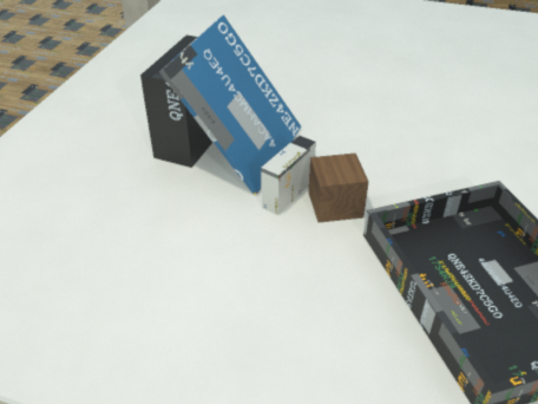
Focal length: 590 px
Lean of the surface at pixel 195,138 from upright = 0 deg
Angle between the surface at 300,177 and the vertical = 0 deg
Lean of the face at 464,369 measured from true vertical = 0 deg
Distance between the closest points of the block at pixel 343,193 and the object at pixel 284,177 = 4 mm
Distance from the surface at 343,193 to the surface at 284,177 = 44 mm
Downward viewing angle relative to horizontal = 41 deg
